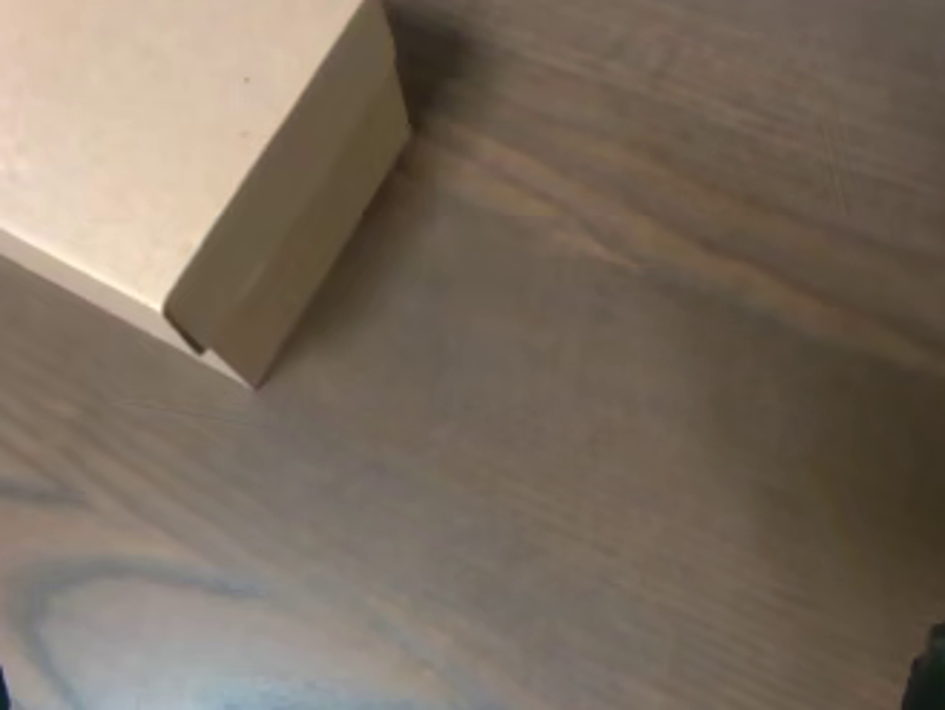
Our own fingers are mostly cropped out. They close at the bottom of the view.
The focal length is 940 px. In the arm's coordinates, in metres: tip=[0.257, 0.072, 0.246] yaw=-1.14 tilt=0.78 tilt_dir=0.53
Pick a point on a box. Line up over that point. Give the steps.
Box: at (81, 67)
Where the gripper would land: (520, 701)
Error right in the image ~ -0.140 m
Error up in the image ~ 0.200 m
Image right, in the arm's axes = (cos(yaw), sin(yaw)) = (cos(-1.14), sin(-1.14)) = (0.418, -0.909)
Image up, in the arm's axes = (-sin(yaw), cos(yaw)) = (0.909, 0.418)
Move = error right * image right + error up * image up = -0.140 * (0.418, -0.909) + 0.200 * (0.909, 0.418) = (0.123, 0.211) m
New position = tip + move = (0.257, 0.072) + (0.123, 0.211) = (0.380, 0.283) m
Distance to move = sqrt(0.123**2 + 0.211**2) = 0.244 m
Lined up before the move (within 0.02 m)? 0.244 >= 0.02, so no
